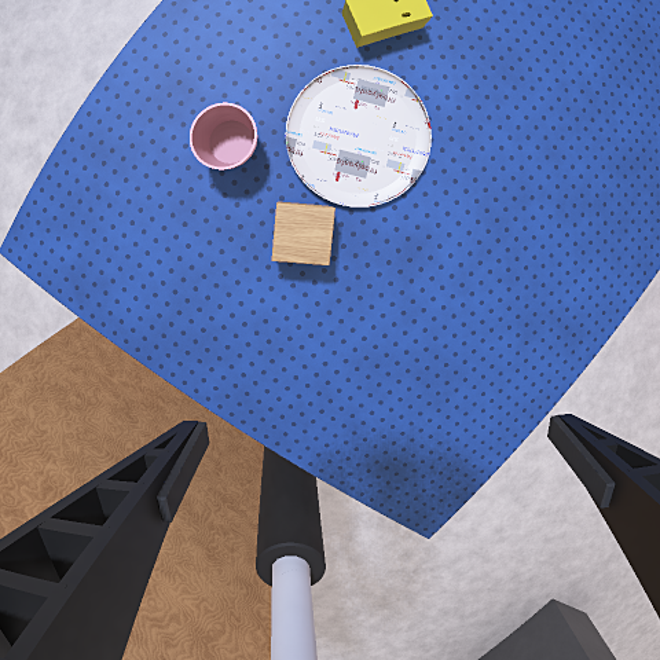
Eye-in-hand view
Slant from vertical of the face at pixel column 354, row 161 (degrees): 90
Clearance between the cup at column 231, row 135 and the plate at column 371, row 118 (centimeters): 2.8
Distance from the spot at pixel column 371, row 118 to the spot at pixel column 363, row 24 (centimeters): 9.4
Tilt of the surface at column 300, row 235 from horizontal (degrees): 0
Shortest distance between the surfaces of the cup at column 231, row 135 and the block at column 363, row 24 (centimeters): 12.5
